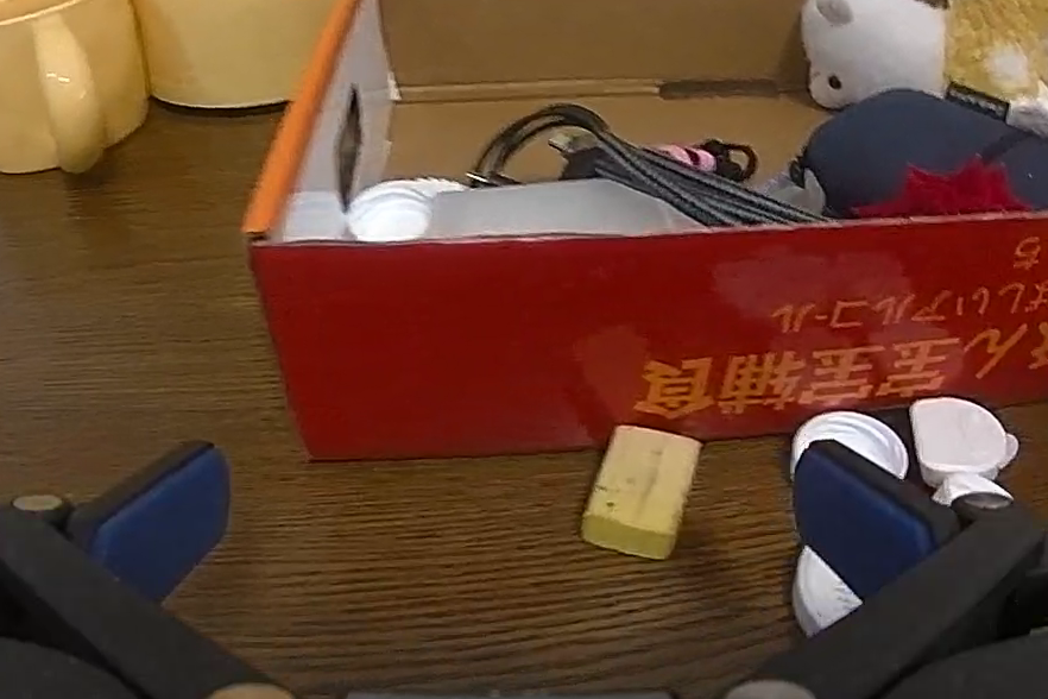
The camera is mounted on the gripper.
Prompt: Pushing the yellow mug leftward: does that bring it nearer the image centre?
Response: no

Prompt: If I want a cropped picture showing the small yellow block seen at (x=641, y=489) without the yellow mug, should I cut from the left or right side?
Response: left

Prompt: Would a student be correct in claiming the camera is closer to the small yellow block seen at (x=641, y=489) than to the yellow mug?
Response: yes

